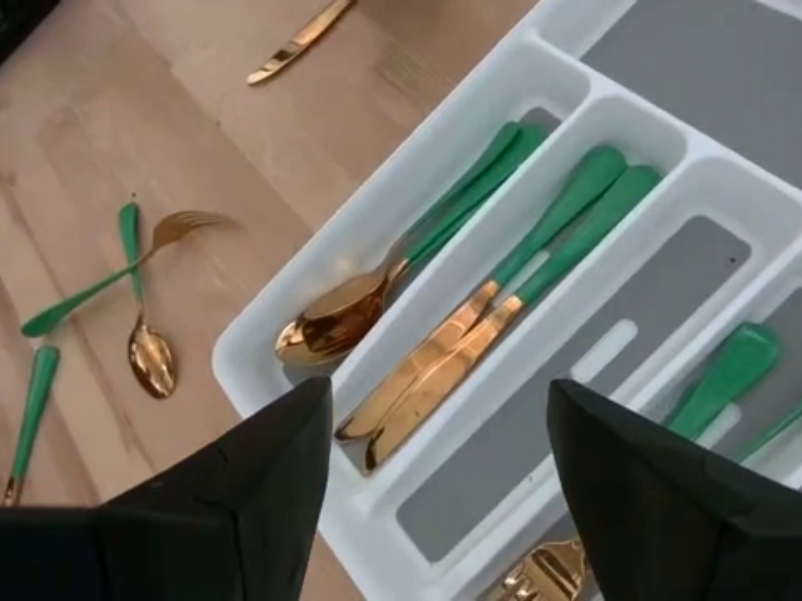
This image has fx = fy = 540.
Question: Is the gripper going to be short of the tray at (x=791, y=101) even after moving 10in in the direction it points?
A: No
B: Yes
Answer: A

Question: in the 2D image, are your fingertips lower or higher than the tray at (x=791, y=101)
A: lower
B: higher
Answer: A

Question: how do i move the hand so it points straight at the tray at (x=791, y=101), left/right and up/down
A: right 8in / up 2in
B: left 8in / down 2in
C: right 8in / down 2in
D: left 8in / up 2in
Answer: A

